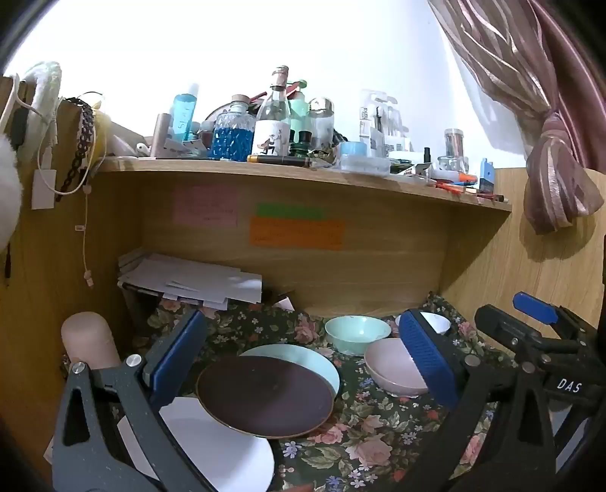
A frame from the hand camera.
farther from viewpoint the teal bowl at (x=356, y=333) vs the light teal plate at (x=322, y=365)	the teal bowl
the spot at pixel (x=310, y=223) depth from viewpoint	50cm
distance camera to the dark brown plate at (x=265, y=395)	29cm
